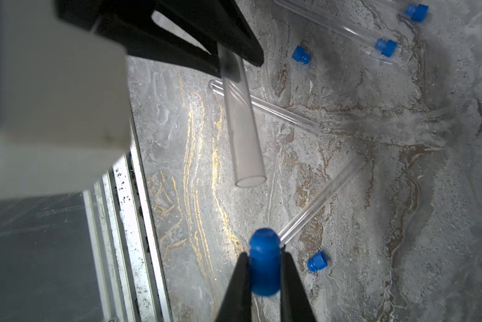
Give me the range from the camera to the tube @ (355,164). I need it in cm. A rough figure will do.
Somewhere near 25 centimeters.
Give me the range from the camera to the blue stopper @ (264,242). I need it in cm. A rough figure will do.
Around 9 centimeters.
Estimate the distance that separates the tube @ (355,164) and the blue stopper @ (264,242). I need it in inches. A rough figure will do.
About 8 inches.
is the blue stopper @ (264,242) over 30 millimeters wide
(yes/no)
No
